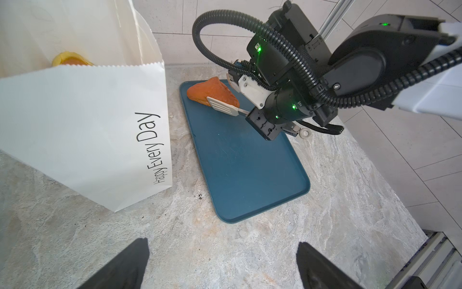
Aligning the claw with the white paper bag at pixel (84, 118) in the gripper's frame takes 10.0 centimeters to the left and 5.5 centimeters up.
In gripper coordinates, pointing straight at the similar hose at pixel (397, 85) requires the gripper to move up.
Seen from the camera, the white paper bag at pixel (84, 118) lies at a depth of 11.9 centimeters.
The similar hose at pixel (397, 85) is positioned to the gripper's right.
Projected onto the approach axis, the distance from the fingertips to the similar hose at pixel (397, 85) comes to 7.9 centimeters.
